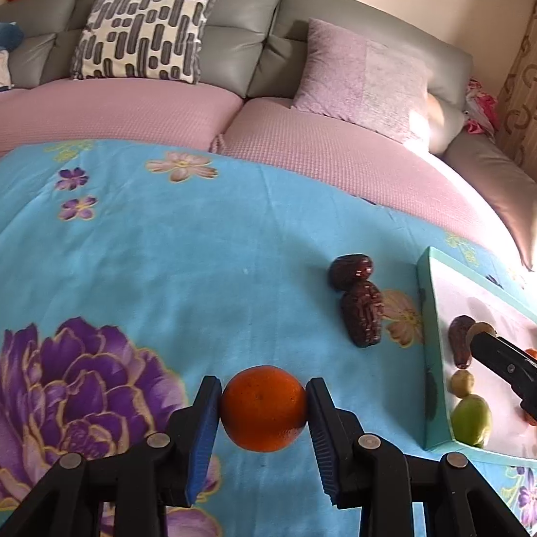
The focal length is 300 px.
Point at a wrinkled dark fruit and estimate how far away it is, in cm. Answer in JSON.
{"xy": [348, 269], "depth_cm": 24.9}
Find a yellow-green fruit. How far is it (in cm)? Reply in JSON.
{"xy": [472, 416], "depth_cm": 17.7}
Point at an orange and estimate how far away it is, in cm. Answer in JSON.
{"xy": [261, 403], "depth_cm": 10.3}
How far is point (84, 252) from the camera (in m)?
0.219
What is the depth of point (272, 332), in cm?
22.2
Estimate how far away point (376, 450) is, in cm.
7.0
